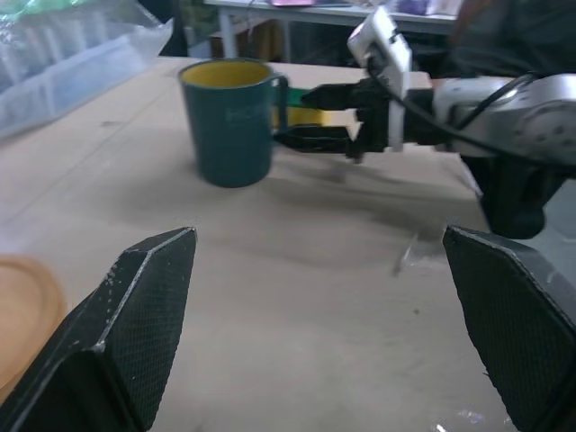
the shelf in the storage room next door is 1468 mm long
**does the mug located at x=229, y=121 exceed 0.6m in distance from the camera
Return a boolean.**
False

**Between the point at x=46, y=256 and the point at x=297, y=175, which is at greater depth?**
The point at x=297, y=175, it's more distant.

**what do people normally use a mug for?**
drinking hot drinks

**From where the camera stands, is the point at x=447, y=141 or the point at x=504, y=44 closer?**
The point at x=447, y=141, by the look of it.

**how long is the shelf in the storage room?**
the shelf in the storage room is 1468 mm long.

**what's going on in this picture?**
a gripper's two dark fingers reach over a table with a dark teal mug on it, while another robot arm sits near the mug.

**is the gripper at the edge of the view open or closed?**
it's open

